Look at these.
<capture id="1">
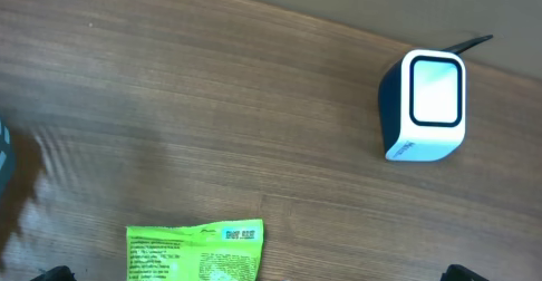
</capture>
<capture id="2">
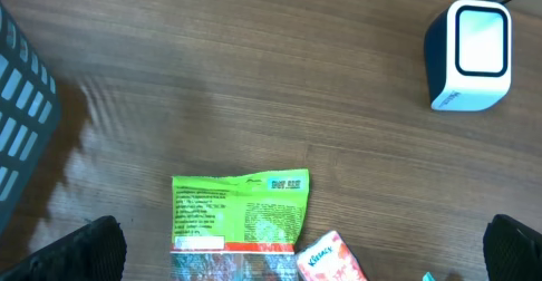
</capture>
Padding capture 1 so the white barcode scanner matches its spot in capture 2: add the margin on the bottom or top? bottom
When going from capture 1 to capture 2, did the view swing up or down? down
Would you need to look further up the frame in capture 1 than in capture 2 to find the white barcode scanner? no
